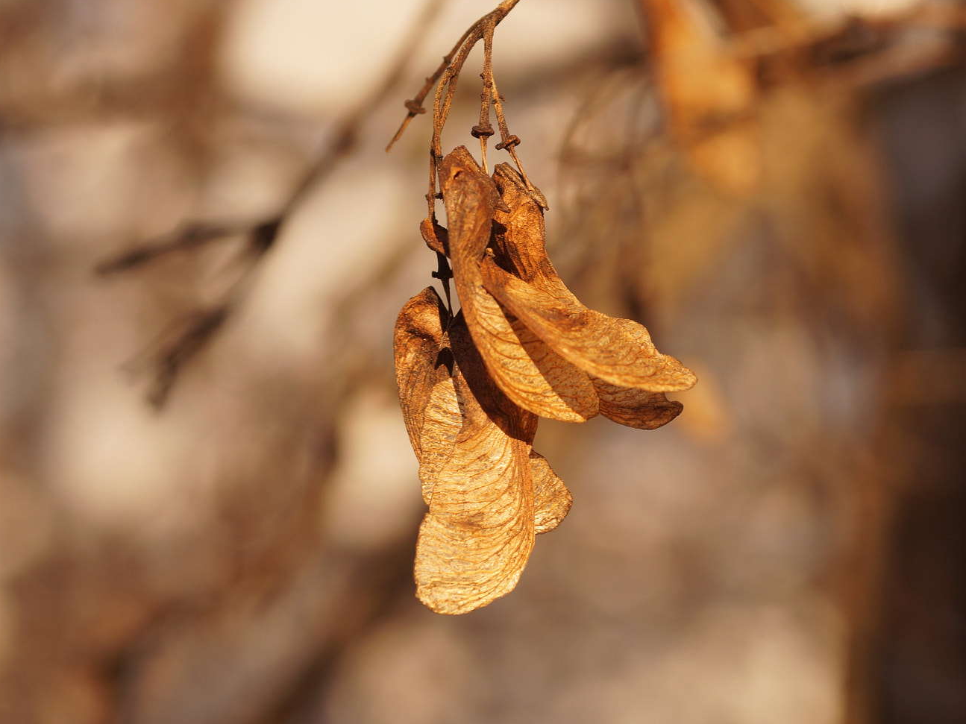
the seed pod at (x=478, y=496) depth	0.118 m
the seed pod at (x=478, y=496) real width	0.014 m
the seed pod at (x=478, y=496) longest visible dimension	0.033 m
